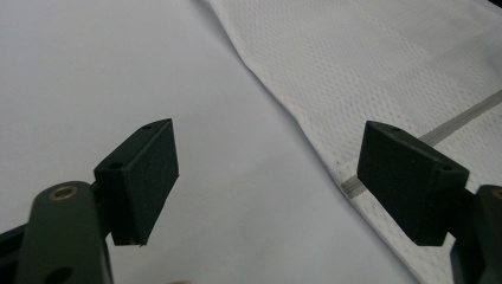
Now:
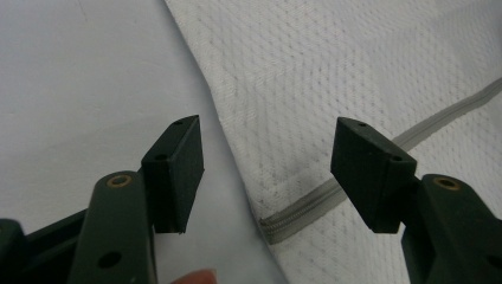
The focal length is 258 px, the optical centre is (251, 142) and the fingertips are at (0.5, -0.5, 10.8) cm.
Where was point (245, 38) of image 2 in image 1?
[307, 92]
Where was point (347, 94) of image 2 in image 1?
[379, 113]
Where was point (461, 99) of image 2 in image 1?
[471, 106]
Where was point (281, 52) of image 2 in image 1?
[329, 96]
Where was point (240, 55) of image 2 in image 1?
[307, 100]
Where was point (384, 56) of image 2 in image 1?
[399, 88]
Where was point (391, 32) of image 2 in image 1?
[399, 74]
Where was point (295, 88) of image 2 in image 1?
[343, 114]
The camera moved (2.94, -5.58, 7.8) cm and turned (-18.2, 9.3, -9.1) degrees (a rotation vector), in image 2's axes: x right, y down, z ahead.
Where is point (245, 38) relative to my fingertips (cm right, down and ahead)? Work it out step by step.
Same point in image 1: (307, 92)
Lens distortion: small
Without the rotation = (307, 92) rotated by (18.2, -9.3, 9.1) degrees = (283, 8)
Shift in x = 283 - 245 = 38 px
Pixels from centre = 283 - 251 = 32 px
Depth = (focal length * move right - pixels from centre * move ahead) / shift = (258 * 2.94 - 32 * 7.8) / 38 = (758.52 - 249.6) / 38 = 508.92 / 38 = 13.4 cm
Right of the camera = (x - centre x) * depth / focal length = (245 - 251) * 13.4 / 258 = -0.3 cm
Down from the camera = (y - centre y) * depth / focal length = (38 - 142) * 13.4 / 258 = -5.4 cm
From the fingertips = (right, down, depth) - fingertips = (-0.3, -5.4, 13.4) - (0.5, -0.5, 10.8) = (-0.8, -4.9, 2.6) cm
Between the fingers? no
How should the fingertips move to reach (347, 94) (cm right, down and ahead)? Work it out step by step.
Same point in image 1: (379, 113)
Lens distortion: small
Without the rotation = (379, 113) rotated by (18.2, -9.3, 9.1) degrees = (347, 48)
Shift in y = 48 - 94 = -46 px
Pixels from centre = 48 - 142 = -94 px
Depth = (focal length * move down - pixels from centre * move ahead) / shift = (258 * (-5.58) - (-94) * 7.8) / (-46) = (-1439.64 - (-733.2)) / (-46) = -706.44 / (-46) = 15.4 cm
Right of the camera = (x - centre x) * depth / focal length = (347 - 251) * 15.4 / 258 = 5.7 cm
Down from the camera = (y - centre y) * depth / focal length = (94 - 142) * 15.4 / 258 = -2.9 cm
From the fingertips = (right, down, depth) - fingertips = (5.7, -2.9, 15.4) - (0.5, -0.5, 10.8) = (5.2, -2.4, 4.6) cm
Between the fingers? no
